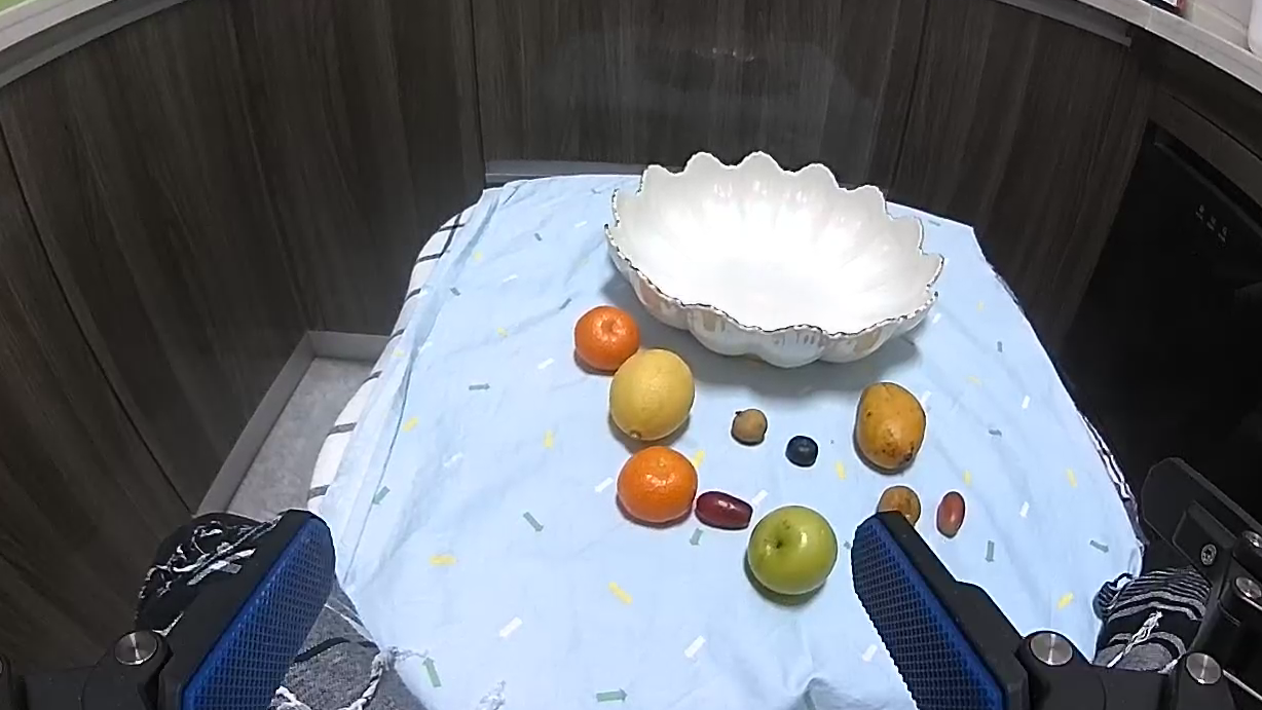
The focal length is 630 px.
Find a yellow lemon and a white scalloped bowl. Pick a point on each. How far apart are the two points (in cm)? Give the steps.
Yellow lemon: pixel (654, 390), depth ≈ 38.8 cm
White scalloped bowl: pixel (780, 265), depth ≈ 57.3 cm
Difference across the image ≈ 17.1 cm
Depth difference = 57.3 - 38.8 = 18.5 cm
Straight-line distance = sqrt(difference across the image^2 + depth difference^2) = sqrt(17.1^2 + 18.5^2) = 25.2 cm
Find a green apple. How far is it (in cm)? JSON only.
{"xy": [791, 544], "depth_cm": 30.4}
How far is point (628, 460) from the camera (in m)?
0.36
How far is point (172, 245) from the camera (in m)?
0.71
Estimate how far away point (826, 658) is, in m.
0.28
